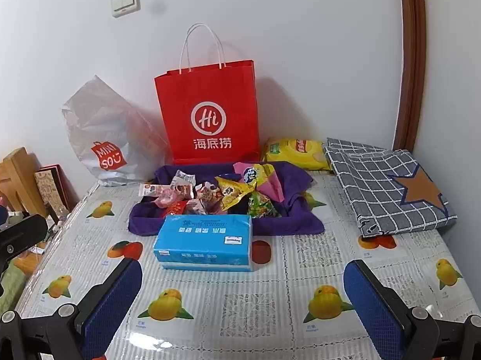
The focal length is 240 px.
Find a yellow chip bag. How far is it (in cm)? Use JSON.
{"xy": [233, 191], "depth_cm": 45.1}
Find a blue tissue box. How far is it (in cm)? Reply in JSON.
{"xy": [189, 242], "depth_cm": 36.1}
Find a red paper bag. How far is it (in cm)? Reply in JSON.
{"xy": [209, 109], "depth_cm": 51.8}
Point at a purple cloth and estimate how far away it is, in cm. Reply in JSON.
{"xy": [297, 219], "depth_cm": 42.1}
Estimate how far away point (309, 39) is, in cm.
51.6
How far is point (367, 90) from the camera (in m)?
0.58
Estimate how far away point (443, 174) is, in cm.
45.3
